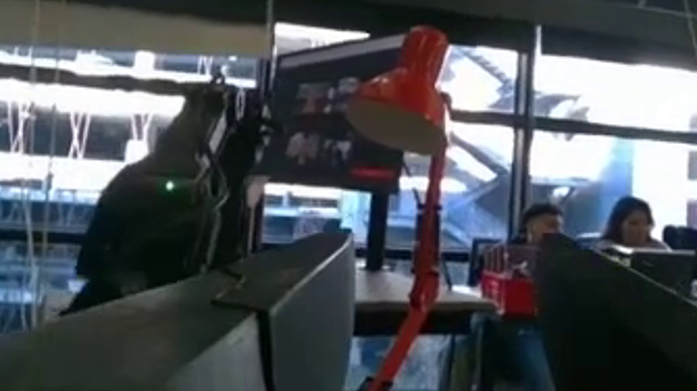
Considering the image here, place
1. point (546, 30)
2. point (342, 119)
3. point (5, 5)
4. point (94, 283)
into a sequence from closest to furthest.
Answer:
point (94, 283) < point (342, 119) < point (5, 5) < point (546, 30)

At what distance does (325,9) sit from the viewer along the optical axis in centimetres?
347.2

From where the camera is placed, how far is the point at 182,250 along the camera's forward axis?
462 mm

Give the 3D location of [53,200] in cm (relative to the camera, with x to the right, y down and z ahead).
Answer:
(-144.5, 1.9, 341.7)

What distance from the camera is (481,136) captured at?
359.9 cm

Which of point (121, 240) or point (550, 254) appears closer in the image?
point (550, 254)

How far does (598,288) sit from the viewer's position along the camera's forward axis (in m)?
0.083

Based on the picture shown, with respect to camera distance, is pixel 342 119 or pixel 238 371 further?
pixel 342 119

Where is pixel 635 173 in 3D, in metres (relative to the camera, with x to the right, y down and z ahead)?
(1.646, -0.125, 3.771)

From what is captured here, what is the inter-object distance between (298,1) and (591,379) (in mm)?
3535

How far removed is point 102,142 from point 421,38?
3.018 meters

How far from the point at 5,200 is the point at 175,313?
12.218ft

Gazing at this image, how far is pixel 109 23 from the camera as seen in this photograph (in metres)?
3.374

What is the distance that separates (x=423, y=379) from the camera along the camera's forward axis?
3366mm

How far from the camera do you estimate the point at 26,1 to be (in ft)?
10.834

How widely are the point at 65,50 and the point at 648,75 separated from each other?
3142mm

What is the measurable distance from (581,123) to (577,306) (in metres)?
3.854

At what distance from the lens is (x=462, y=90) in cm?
357.5

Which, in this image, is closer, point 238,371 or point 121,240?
point 238,371

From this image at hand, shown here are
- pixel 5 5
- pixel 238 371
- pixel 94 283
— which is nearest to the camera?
pixel 238 371

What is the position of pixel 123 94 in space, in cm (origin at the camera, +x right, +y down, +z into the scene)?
(-111.9, -51.0, 342.3)

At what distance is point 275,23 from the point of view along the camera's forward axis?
11.320ft

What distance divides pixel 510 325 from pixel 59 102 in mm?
2384
